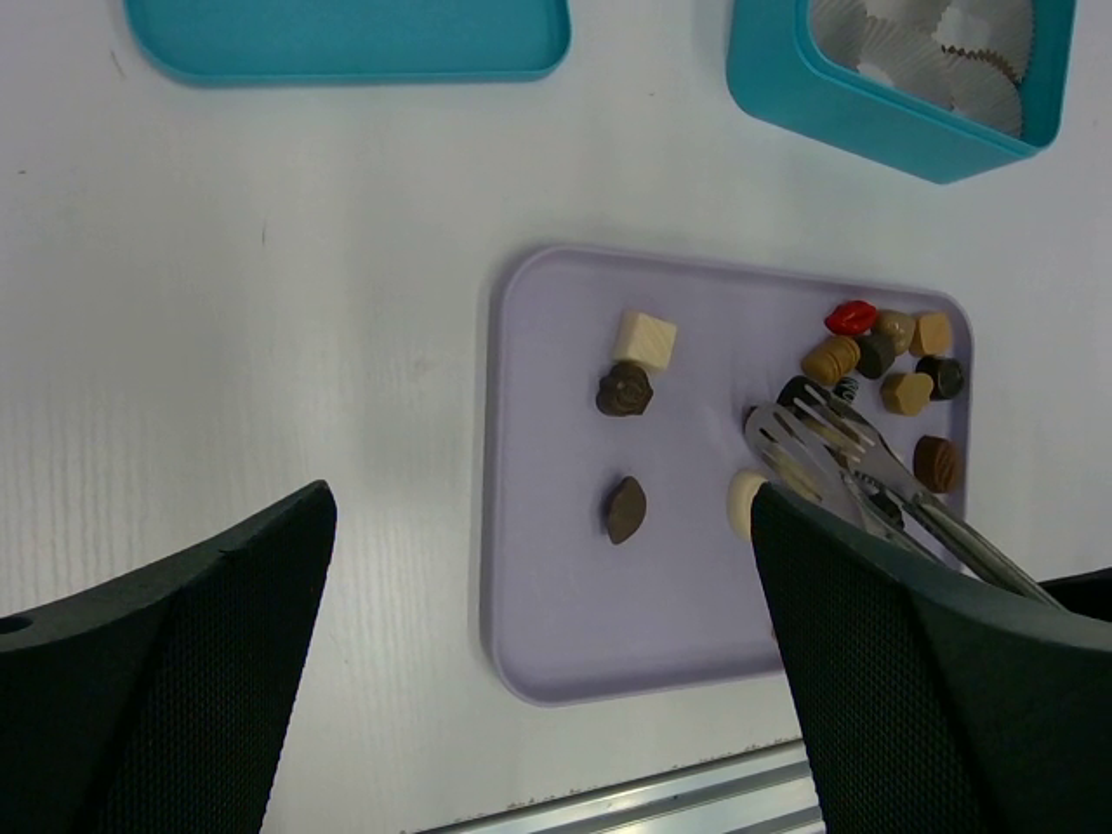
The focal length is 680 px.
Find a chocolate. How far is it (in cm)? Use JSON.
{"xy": [622, 390], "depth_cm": 32.6}
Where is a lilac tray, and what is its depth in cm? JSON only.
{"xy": [588, 617], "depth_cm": 34.0}
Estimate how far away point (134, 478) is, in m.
0.27
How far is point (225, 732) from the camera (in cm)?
9.9
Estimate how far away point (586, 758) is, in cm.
34.6
